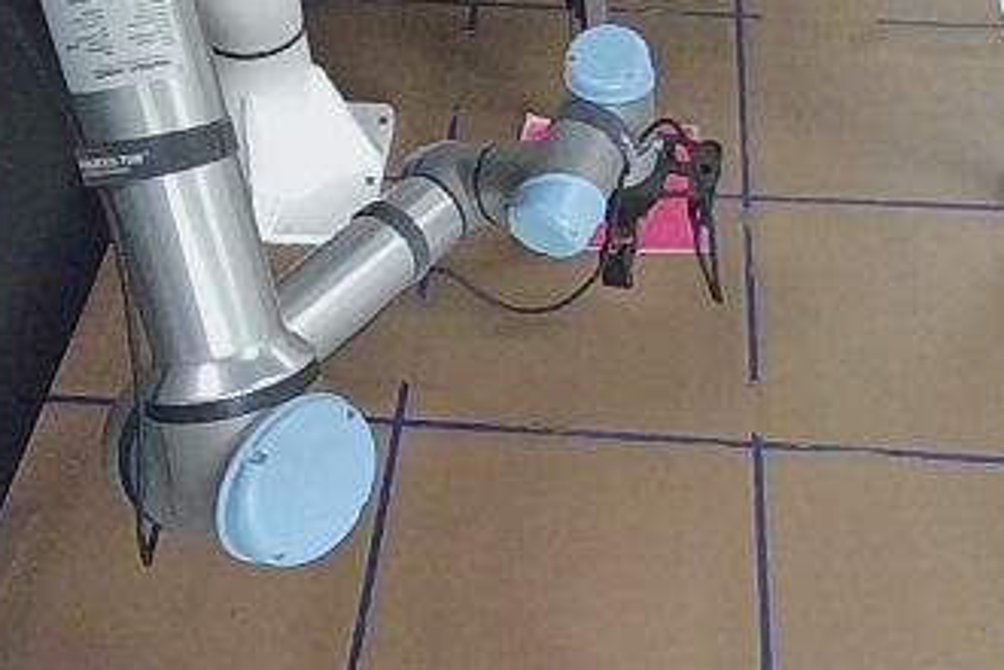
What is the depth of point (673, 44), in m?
1.652
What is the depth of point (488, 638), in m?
1.105
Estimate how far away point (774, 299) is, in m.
1.368
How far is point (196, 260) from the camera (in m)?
0.673
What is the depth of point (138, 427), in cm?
77.3
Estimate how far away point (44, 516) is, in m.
1.185
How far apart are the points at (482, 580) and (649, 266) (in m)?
0.483
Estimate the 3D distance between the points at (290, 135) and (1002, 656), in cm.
99.4
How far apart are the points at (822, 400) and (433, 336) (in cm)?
45.8
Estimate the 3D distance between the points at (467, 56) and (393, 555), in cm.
84.3
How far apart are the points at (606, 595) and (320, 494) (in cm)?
45.9
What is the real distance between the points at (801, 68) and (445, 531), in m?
0.917
